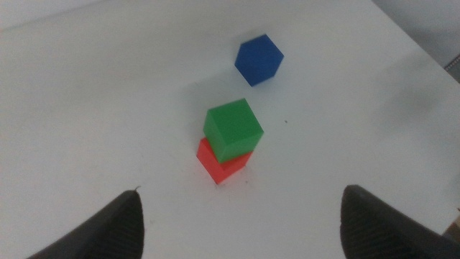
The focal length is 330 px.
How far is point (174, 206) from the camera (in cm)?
42.5
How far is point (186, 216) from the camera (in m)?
0.422
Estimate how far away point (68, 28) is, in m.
0.553
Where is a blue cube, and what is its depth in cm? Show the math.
Pixel: (259, 59)
Edge pixels: (245, 42), (272, 77)
Size in the image = √((272 − 245)² + (77 − 42)²) = 44 px
Actual size ≈ 7.4 cm
Depth = focal length × actual size ÷ size in the image = 330 × 7.4 ÷ 44 = 55.5 cm
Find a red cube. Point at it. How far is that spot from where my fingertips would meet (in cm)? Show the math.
Where the fingertips would meet: at (240, 214), depth ≈ 11.9 cm
Red cube: at (217, 165), depth ≈ 41.5 cm
Forward = object depth − fingertip depth = 41.5 − 11.9 = 29.6 cm
Right of the fingertips ≈ -2.0 cm
Down from the fingertips ≈ 1.4 cm
Total distance = √(forward² + right² + down²) = √(29.6² + (-2.0)² + 1.4²) = 29.7 cm
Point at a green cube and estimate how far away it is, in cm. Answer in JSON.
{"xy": [231, 128], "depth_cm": 37.0}
